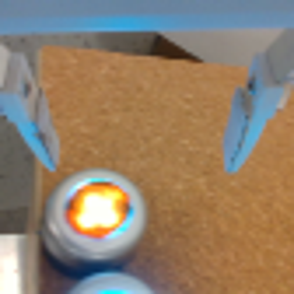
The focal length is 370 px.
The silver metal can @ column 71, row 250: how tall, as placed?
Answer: Around 1.5 inches
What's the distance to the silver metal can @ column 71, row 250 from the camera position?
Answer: Around 8.9 inches
